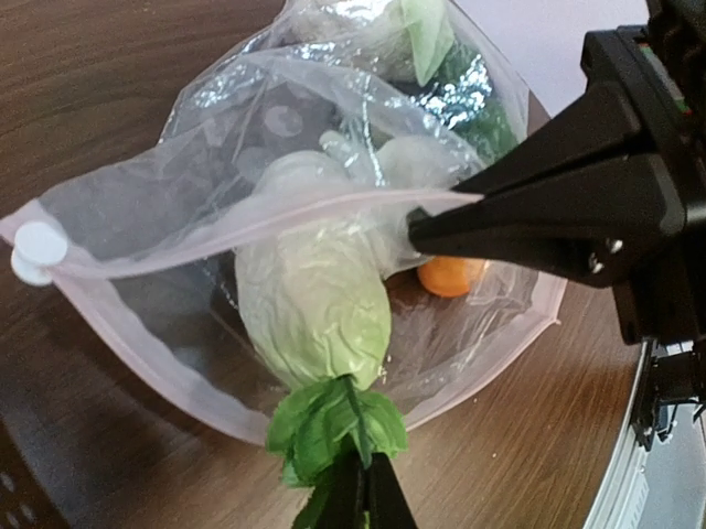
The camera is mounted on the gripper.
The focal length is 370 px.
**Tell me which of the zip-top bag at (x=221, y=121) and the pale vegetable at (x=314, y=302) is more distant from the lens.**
the zip-top bag

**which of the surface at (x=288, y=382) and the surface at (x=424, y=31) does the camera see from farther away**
the surface at (x=424, y=31)

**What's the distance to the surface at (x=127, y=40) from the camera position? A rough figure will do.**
175 millimeters

